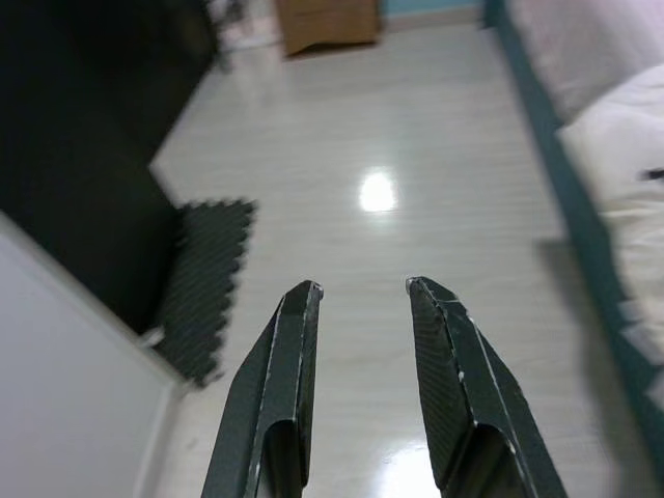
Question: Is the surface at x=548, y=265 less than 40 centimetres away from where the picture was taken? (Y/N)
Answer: N.

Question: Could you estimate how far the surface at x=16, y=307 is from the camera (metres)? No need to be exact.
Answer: It's 0.53 metres away.

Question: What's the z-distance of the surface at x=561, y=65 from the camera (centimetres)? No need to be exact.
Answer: Close to 95 centimetres.

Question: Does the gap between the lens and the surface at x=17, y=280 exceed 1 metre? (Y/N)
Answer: N.

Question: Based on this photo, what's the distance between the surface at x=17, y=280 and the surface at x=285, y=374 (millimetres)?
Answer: 596 millimetres or so.

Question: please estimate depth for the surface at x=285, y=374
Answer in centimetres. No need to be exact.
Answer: The surface at x=285, y=374 sits about 7 centimetres away.

